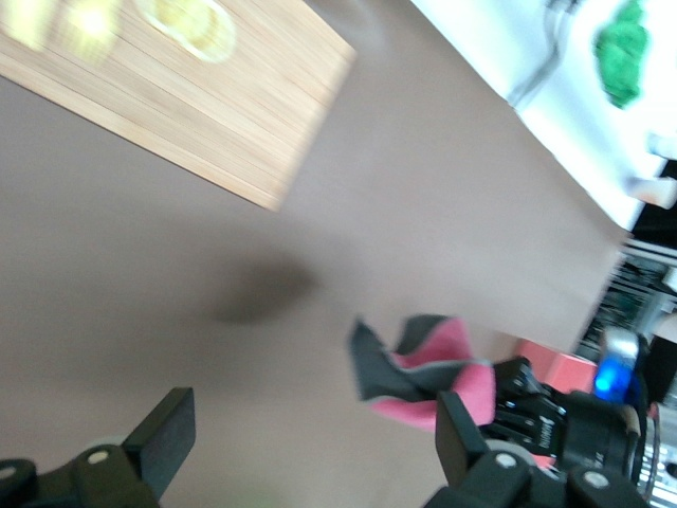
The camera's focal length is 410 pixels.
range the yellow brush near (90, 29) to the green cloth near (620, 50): 957 mm
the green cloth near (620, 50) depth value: 840 mm
